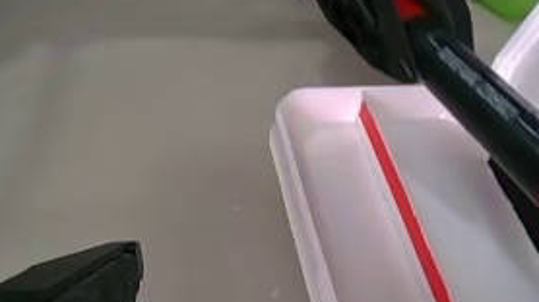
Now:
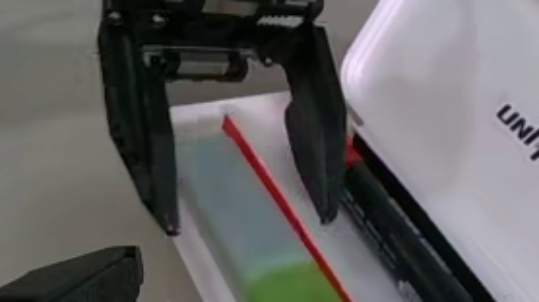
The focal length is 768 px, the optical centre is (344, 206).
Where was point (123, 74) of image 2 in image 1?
moved
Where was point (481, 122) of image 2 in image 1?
out of view
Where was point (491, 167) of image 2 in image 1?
out of view
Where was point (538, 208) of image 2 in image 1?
out of view
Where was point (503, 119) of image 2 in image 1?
out of view
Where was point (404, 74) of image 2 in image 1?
out of view
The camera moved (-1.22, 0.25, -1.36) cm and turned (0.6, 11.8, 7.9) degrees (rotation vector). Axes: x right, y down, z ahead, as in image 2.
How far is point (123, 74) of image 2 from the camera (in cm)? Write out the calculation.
In image 1: it moved, so can't triangulate
Depth ≈ 24.5 cm
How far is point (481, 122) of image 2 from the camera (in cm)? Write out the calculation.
In image 1: out of view, so can't triangulate
Depth ≈ 29.3 cm
